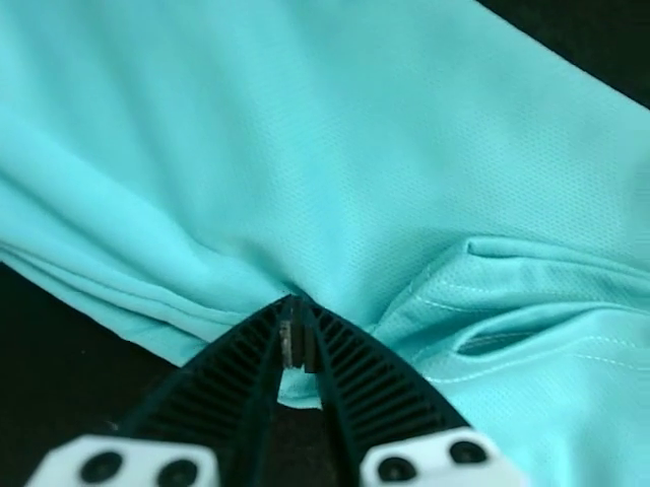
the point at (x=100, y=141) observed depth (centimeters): 15.1
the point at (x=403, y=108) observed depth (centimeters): 15.0
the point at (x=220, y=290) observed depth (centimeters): 15.4
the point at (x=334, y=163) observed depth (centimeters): 15.0
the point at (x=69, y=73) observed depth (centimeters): 14.8
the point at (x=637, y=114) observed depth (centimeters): 14.8
